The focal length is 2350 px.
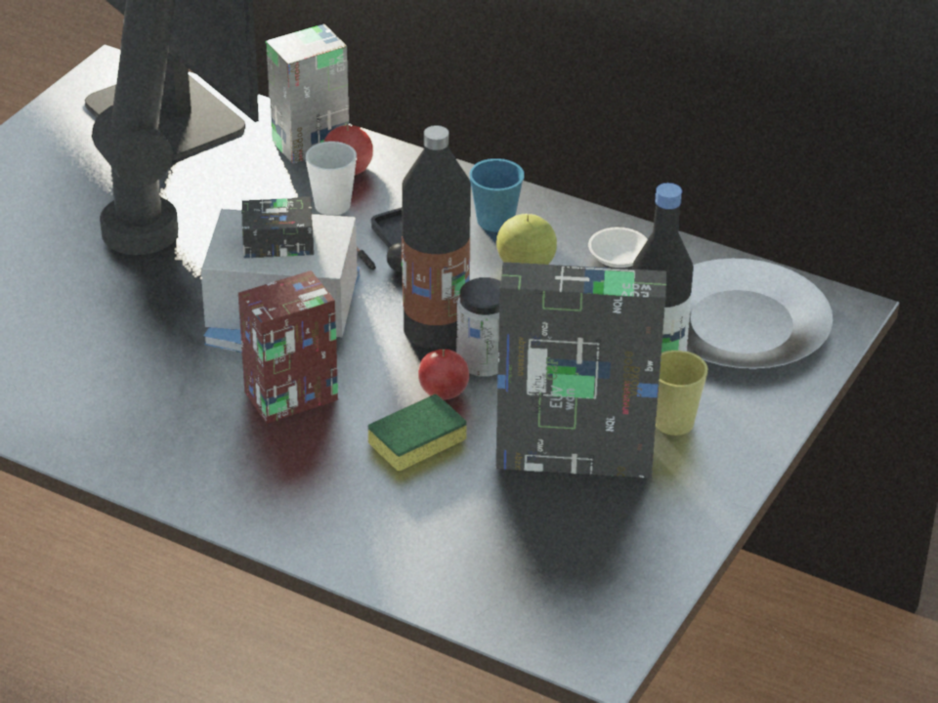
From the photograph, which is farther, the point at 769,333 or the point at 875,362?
the point at 875,362

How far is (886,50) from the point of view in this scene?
3.385 meters

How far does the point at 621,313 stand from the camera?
2729 millimetres

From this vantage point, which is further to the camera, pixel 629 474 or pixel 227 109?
pixel 227 109

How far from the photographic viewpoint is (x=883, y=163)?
349.8cm

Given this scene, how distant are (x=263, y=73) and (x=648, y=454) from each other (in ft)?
4.714

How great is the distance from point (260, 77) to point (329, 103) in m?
0.691

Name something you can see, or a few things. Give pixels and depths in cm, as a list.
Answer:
- cup (495, 191): 322.7 cm
- sponge (416, 432): 290.3 cm

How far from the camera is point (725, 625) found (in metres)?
3.958

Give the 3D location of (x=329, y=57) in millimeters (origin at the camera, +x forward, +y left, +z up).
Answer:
(3331, 198, 418)

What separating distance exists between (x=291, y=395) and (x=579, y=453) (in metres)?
0.374

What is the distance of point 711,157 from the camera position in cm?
365.2

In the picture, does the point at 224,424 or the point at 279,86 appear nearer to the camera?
the point at 224,424

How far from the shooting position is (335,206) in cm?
329.8

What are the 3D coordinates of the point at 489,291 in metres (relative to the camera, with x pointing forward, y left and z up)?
(2.985, -0.025, 0.076)

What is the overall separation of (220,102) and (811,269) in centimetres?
95.7

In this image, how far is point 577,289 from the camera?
271.8 cm

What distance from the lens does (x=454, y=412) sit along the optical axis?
2933mm
